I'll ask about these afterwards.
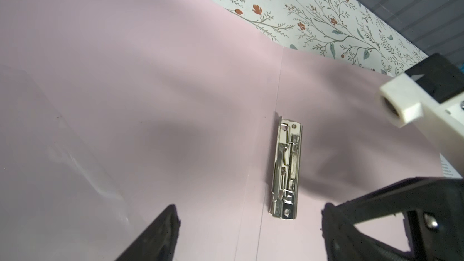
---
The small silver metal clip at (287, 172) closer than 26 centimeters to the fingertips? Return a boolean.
True

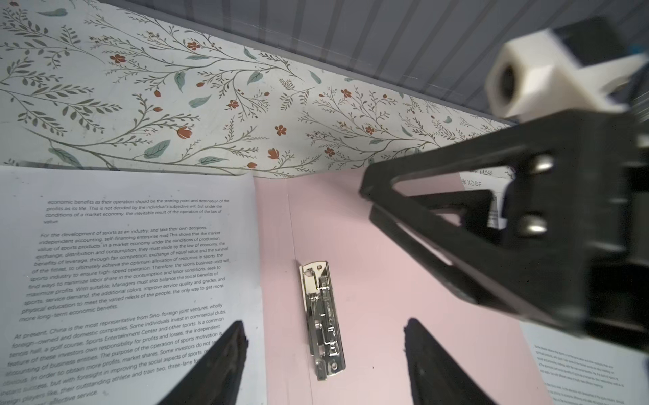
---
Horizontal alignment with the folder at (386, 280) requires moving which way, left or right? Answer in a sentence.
The lateral correction needed for the folder at (386, 280) is to the right.

